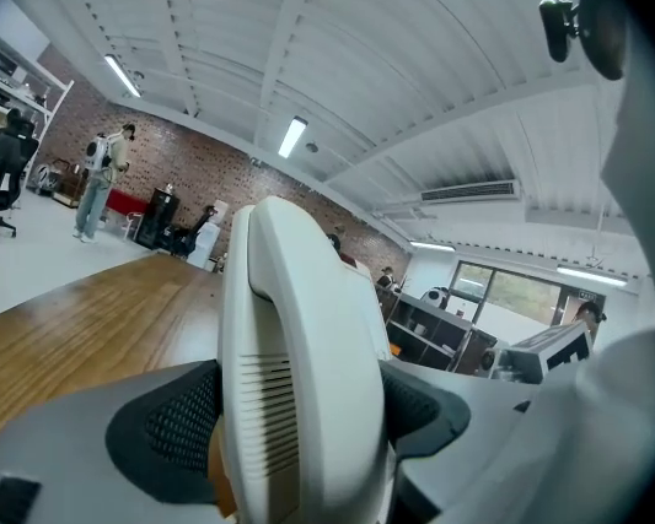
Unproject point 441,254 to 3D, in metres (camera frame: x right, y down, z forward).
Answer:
(3.117, -0.204, 4.754)

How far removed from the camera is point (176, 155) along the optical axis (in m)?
2.611

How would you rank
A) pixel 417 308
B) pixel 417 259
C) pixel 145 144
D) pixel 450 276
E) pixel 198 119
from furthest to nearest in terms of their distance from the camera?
pixel 417 259 > pixel 450 276 > pixel 198 119 > pixel 145 144 > pixel 417 308

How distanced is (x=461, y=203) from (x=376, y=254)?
9.132 feet

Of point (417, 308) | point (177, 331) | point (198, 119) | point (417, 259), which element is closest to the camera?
point (177, 331)

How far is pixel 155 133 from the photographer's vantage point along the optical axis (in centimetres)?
230.9

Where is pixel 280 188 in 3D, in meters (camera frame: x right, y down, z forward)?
(-0.947, -1.553, 3.634)

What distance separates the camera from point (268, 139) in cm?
314.6

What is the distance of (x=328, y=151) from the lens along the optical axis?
3.015 meters

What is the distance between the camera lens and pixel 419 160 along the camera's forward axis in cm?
234.6

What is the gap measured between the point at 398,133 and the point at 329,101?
94.1cm

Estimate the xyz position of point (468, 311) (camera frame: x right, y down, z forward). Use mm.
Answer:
(3399, 1142, 3898)

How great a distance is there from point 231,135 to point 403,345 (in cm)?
451.8

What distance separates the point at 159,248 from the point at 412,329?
398.5 cm

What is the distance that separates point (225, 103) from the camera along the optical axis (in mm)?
2310

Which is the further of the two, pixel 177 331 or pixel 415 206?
pixel 415 206

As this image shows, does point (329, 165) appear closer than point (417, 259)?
Yes

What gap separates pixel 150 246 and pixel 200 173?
1.685 meters

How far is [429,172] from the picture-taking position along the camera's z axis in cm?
249.3

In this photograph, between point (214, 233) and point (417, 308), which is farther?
point (214, 233)

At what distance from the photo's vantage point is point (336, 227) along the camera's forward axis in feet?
14.025

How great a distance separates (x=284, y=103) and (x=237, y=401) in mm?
3157

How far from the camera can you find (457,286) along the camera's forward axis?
4344mm
